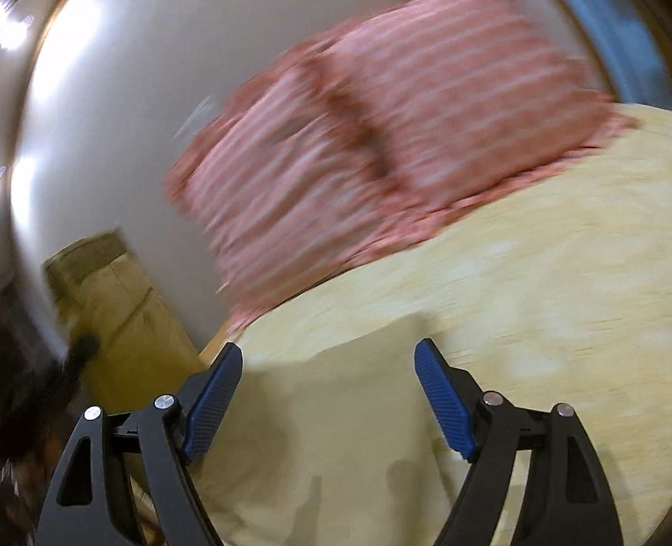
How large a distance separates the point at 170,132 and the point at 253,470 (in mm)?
799

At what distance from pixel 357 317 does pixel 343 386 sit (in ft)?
0.322

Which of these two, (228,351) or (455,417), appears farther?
(228,351)

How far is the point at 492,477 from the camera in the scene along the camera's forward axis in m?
0.042

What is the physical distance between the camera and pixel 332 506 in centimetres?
12.8

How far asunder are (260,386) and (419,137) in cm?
41.7

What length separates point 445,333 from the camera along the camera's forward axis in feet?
0.674

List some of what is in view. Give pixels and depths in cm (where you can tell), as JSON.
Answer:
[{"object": "pink striped pillow", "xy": [374, 129], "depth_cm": 46.2}, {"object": "yellow bedspread", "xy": [531, 272], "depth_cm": 18.7}, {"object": "pants", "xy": [120, 312]}]

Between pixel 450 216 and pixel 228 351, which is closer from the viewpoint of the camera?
pixel 228 351

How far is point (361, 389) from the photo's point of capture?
214mm

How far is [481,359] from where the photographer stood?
162 mm

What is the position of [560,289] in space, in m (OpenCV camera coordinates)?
(0.164, 0.012, 0.151)

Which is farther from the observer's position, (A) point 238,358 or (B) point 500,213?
(B) point 500,213

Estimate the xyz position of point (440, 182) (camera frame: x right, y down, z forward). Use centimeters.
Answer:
(15.7, -13.4, 37.5)

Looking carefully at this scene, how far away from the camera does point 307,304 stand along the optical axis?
452 millimetres

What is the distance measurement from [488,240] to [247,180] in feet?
1.488

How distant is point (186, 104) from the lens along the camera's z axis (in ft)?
1.789

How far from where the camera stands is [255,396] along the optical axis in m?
0.309
